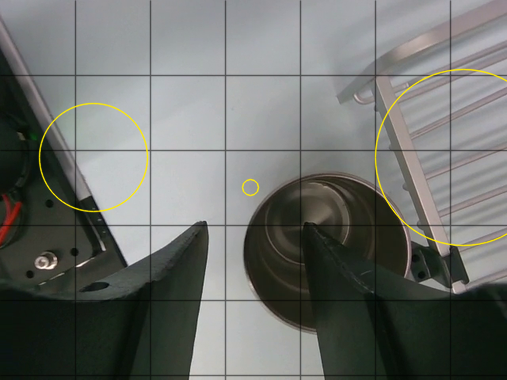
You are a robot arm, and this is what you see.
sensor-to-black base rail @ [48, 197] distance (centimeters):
22.8
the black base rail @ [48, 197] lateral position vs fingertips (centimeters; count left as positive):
15.4
